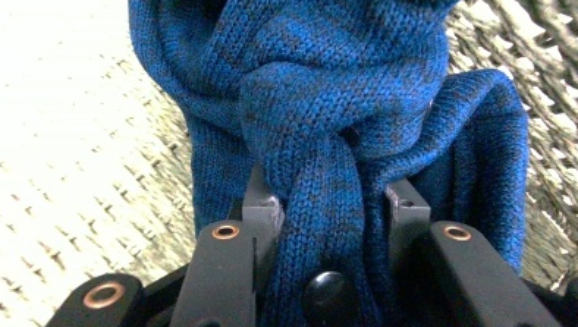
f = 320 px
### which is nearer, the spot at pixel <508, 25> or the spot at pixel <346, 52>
The spot at pixel <346, 52>.

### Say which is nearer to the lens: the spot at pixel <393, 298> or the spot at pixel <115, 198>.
The spot at pixel <393, 298>.

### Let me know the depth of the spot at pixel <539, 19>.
Approximately 0.097m.

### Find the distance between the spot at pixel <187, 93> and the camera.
Approximately 0.096m.

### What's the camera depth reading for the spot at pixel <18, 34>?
Approximately 0.154m.

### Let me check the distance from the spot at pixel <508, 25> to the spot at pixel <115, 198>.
Approximately 0.177m.

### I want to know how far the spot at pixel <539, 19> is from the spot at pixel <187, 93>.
Approximately 0.111m.

